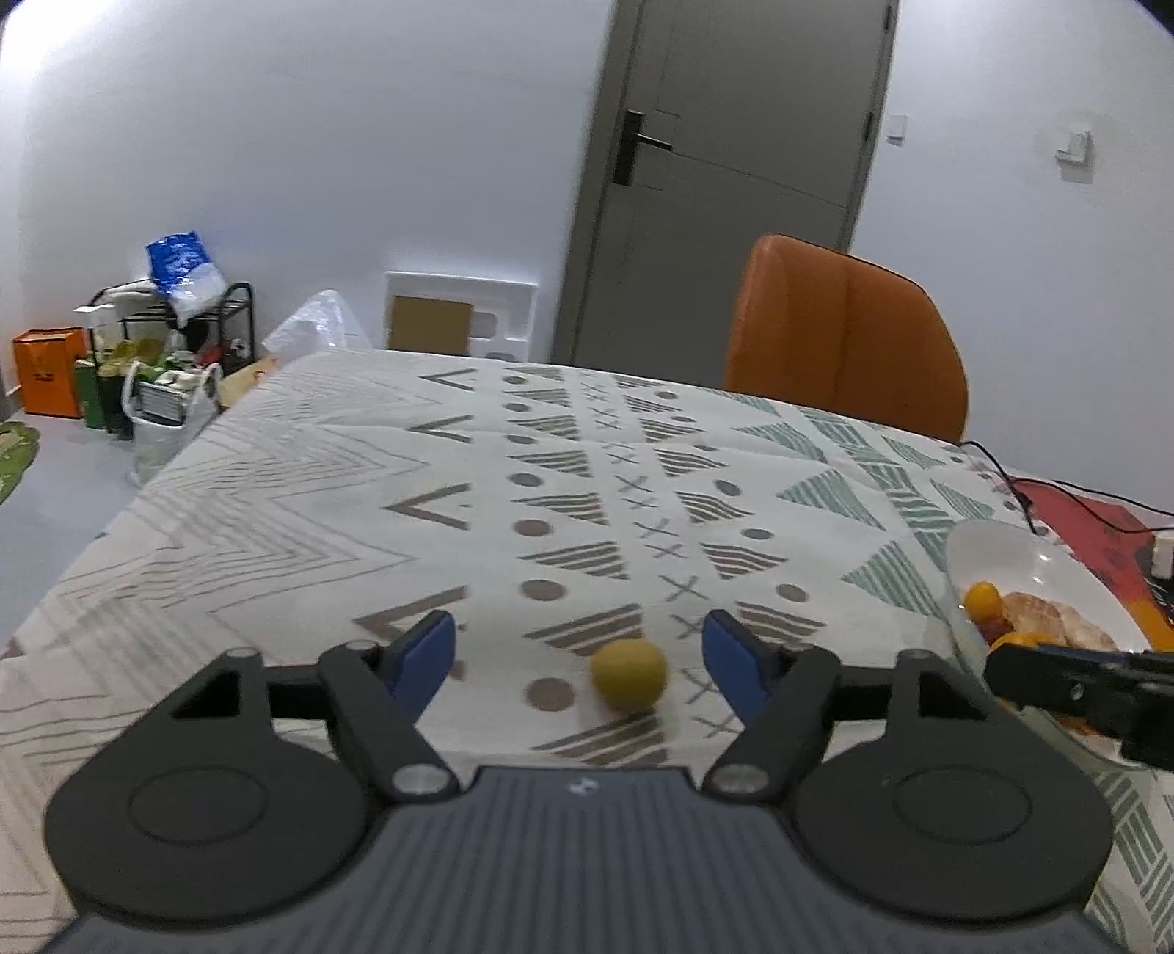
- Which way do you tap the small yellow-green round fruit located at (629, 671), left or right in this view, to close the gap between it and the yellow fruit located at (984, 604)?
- Right.
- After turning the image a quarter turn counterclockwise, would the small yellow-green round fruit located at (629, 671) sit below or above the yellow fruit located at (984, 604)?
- Below.
